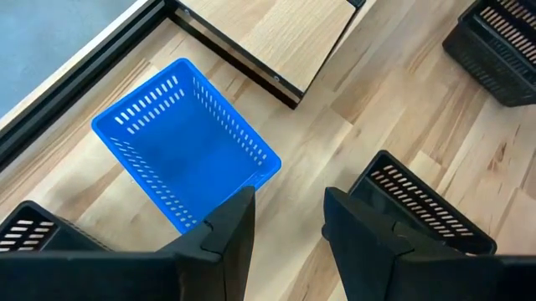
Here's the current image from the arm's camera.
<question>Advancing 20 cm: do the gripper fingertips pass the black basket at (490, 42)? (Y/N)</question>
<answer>N</answer>
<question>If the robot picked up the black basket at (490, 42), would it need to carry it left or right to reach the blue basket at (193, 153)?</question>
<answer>left</answer>
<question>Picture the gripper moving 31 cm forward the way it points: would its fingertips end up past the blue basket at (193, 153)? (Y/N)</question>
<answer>Y</answer>
